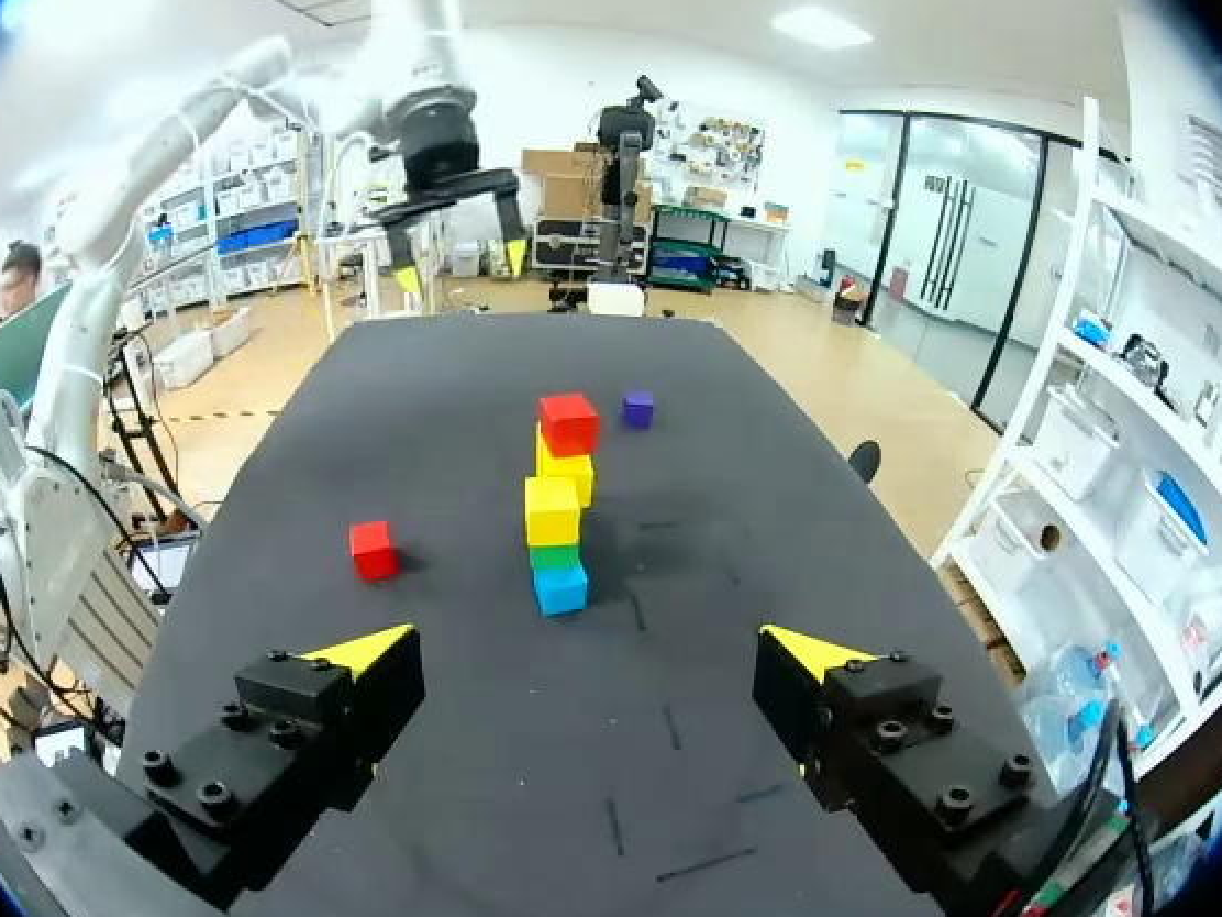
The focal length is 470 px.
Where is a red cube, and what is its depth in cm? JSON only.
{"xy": [570, 418], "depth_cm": 28.7}
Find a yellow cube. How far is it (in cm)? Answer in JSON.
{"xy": [550, 498], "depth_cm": 27.0}
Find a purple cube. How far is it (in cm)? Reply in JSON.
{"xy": [638, 414], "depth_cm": 50.1}
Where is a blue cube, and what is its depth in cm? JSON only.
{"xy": [559, 586], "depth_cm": 29.2}
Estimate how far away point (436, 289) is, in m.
3.126
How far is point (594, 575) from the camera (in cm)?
34.0
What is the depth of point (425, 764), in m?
0.209
